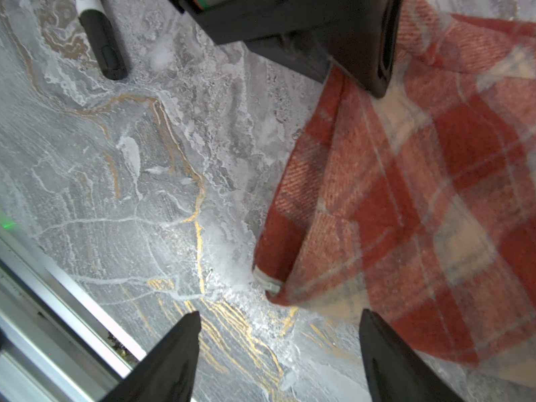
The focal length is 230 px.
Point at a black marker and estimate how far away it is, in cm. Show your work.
Pixel: (103, 45)
Endpoints: (89, 43), (113, 33)
Apparent size = √((113 − 89)² + (43 − 33)²) = 26 px
Physical size ≈ 1.6 cm
Depth = focal length × physical size / apparent size = 230 × 1.6 / 26 = 14.2 cm
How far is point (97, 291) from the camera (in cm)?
15.7
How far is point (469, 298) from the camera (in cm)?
14.5
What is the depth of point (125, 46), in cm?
15.8
